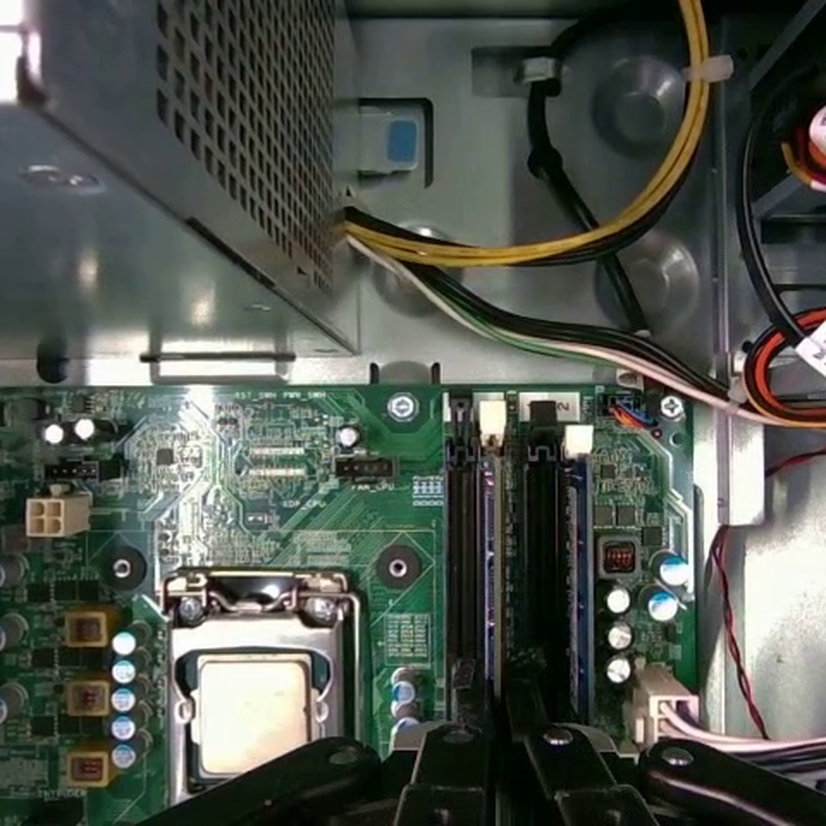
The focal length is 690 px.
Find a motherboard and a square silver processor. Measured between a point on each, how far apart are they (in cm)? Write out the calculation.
Motherboard: at (169, 585), depth ≈ 18.0 cm
Square silver processor: at (253, 697), depth ≈ 17.7 cm
Offset across the image ≈ 3.7 cm
Depth offset = 18.0 − 17.7 = 0.3 cm
Total distance = √(offset across the image² + depth offset²) = √(3.7² + 0.3²) = 3.7 cm
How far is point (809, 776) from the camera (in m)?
0.136
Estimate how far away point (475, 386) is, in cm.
18.7
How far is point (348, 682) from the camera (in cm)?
18.1
